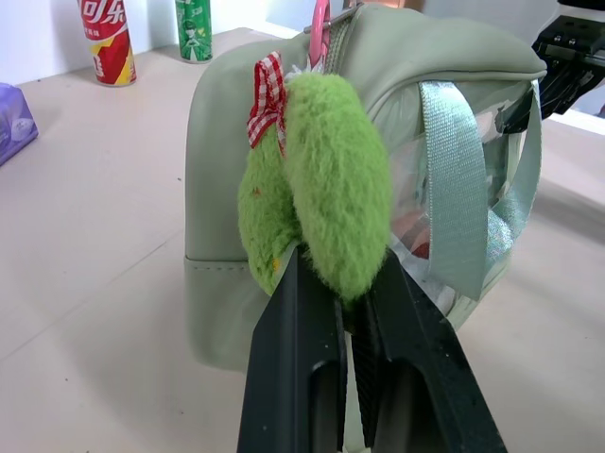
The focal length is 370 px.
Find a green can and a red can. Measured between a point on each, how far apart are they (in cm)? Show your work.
Green can: at (195, 29), depth ≈ 60.4 cm
Red can: at (106, 41), depth ≈ 49.4 cm
Difference in the image plane ≈ 11.5 cm
Depth difference = 60.4 - 49.4 = 11.0 cm
Distance = √(difference in the image plane² + depth difference²) = √(11.5² + 11.0²) = 15.9 cm
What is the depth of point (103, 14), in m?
0.477
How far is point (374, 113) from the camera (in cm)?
11.0
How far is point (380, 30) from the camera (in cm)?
11.6
